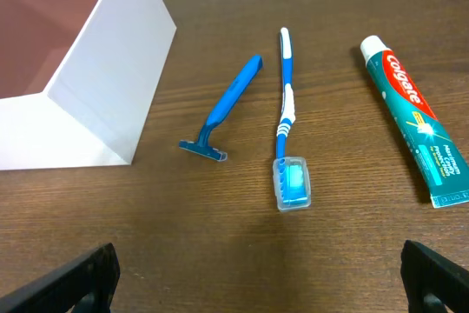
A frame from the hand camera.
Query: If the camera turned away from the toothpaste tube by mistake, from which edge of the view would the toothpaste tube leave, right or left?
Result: right
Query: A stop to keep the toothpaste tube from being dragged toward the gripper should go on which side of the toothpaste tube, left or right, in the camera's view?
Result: left
